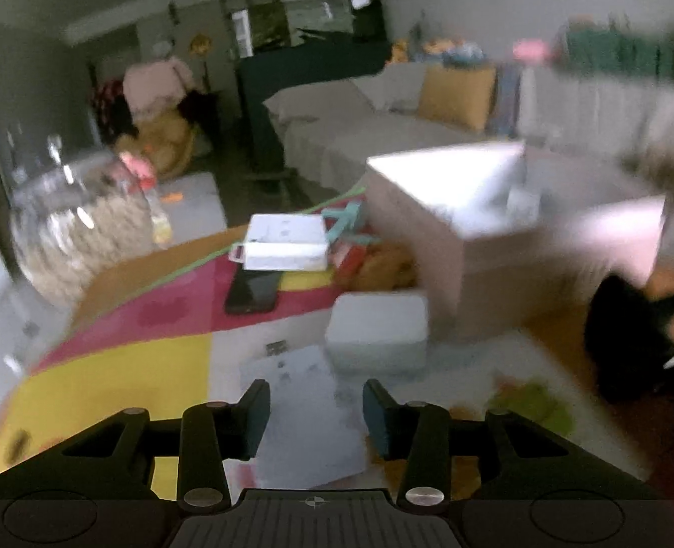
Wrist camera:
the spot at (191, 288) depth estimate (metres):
0.3
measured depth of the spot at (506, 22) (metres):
1.3
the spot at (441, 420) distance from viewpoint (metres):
0.1
